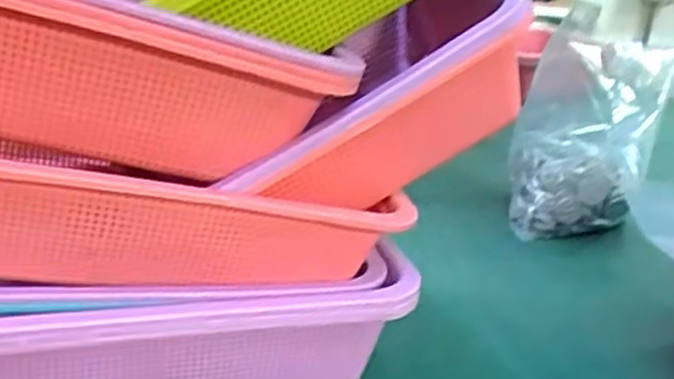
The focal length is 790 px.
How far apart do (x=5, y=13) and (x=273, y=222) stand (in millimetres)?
170

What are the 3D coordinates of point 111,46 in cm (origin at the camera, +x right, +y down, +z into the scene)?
(-10.7, -6.8, 37.5)

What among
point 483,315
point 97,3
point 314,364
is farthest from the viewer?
point 483,315

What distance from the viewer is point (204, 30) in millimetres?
364

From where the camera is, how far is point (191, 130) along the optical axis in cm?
41.9

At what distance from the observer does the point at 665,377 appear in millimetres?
583

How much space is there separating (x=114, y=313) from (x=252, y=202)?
3.62 inches

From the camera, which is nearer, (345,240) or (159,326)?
(159,326)

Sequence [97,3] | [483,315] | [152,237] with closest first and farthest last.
1. [97,3]
2. [152,237]
3. [483,315]

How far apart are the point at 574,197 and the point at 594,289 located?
12.2cm

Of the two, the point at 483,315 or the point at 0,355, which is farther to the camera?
the point at 483,315

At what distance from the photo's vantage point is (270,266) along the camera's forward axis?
46.7 cm

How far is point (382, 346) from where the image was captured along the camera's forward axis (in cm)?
58.5

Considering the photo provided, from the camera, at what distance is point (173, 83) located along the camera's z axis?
0.398 m

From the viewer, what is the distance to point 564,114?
0.921 meters

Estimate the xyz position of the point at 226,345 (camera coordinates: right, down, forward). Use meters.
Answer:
(-0.061, 0.086, 0.437)

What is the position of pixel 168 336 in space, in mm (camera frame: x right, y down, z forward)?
(-89, 77, 418)

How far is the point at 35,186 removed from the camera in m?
0.383

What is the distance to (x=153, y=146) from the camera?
0.422m

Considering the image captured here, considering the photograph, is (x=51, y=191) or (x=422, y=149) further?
(x=422, y=149)

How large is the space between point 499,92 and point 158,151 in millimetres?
206

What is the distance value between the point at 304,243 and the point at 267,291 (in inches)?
1.35

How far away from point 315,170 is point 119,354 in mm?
143
